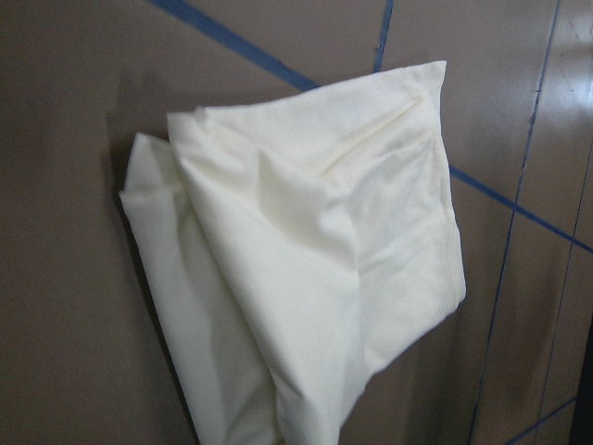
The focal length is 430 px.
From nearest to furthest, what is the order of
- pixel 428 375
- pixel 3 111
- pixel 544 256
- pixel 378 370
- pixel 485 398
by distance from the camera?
pixel 3 111, pixel 378 370, pixel 428 375, pixel 485 398, pixel 544 256

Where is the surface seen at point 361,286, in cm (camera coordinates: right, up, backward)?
(5.7, -5.4, -37.7)

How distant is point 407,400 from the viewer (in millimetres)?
481

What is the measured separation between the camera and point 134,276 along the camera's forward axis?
0.231m

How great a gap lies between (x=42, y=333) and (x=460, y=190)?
0.447 metres

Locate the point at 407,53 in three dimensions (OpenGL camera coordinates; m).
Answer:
(0.099, 0.154, -0.386)

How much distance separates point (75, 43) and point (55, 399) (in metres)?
0.170

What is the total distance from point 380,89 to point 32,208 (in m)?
0.267

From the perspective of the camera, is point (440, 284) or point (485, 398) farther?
point (485, 398)

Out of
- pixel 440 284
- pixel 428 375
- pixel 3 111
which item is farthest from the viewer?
pixel 428 375

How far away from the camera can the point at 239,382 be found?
0.278 meters

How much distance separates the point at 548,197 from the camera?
0.762 meters

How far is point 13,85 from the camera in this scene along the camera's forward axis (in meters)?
0.180

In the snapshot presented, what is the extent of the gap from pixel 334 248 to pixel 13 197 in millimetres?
207

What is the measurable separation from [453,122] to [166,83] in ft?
1.122

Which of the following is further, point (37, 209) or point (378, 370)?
point (378, 370)

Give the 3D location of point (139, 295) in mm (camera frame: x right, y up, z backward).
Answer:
(-86, -38, -235)

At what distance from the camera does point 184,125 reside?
0.223 metres

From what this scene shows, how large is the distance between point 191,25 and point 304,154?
0.107m

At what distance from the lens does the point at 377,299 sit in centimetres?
39.9

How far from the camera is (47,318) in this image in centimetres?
20.4

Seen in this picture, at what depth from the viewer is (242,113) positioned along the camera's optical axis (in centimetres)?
25.8

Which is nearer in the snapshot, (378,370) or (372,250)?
(372,250)
